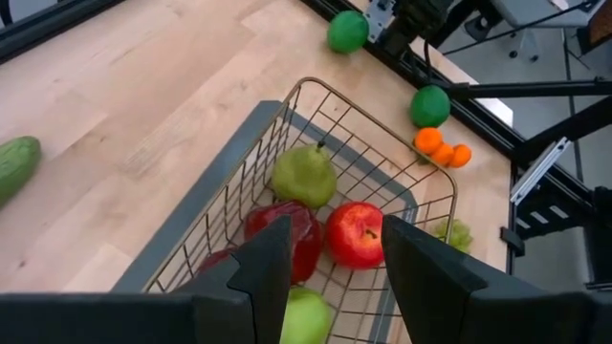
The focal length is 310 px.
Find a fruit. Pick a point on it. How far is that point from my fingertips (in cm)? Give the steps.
Where the fingertips would meet: at (337, 228), depth ~ 11.0 cm
Fruit: at (354, 225), depth ~ 34.3 cm
Forward = object depth - fingertip depth = 34.3 - 11.0 = 23.3 cm
Right of the fingertips ~ 4.1 cm
Down from the fingertips ~ 3.7 cm
Distance = sqrt(forward**2 + right**2 + down**2) = sqrt(23.3**2 + 4.1**2 + 3.7**2) = 23.9 cm
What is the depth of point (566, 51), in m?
3.547
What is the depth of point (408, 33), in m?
0.580
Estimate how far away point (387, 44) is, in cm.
60.0
